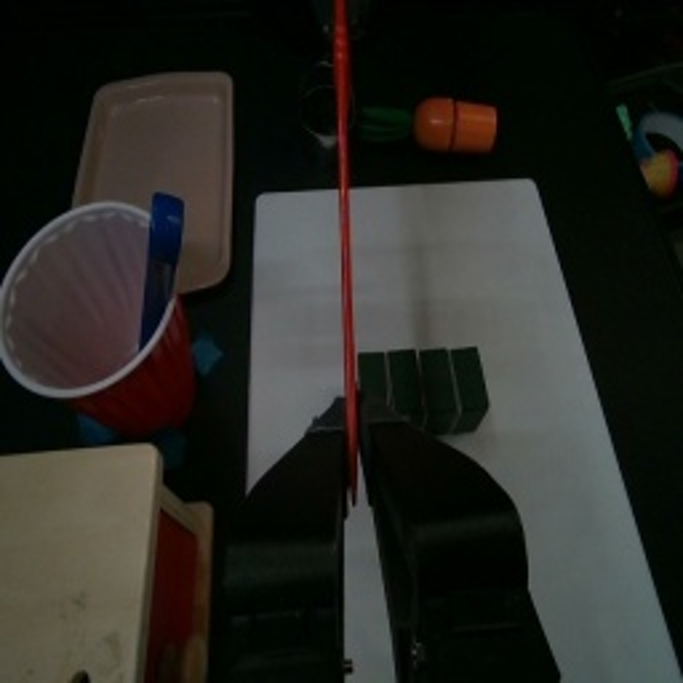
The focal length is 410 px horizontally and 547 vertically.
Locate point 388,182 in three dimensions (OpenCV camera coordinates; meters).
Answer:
(0.044, -0.117, 0.404)

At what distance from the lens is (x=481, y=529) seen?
0.072 meters

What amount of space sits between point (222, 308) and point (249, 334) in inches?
1.31

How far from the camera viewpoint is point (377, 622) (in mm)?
251

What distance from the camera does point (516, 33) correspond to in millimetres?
494

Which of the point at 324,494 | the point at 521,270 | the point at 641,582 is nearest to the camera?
the point at 324,494

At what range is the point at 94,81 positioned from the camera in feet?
1.619

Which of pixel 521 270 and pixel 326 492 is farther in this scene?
pixel 521 270

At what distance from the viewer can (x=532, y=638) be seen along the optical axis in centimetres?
6.6

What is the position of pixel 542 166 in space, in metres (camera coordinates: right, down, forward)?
(0.198, -0.131, 0.406)

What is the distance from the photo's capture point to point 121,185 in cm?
41.7

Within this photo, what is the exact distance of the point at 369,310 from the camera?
1.117 ft

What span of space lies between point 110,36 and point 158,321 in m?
0.454

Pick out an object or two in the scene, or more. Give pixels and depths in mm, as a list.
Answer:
- orange toy (452, 121): 387 mm
- black tabletop (620, 321): 332 mm
- pink tray (161, 134): 444 mm

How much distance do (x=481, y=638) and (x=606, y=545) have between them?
253 millimetres

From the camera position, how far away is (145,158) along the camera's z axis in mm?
432

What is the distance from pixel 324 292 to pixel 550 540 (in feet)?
0.710

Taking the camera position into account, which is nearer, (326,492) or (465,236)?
(326,492)
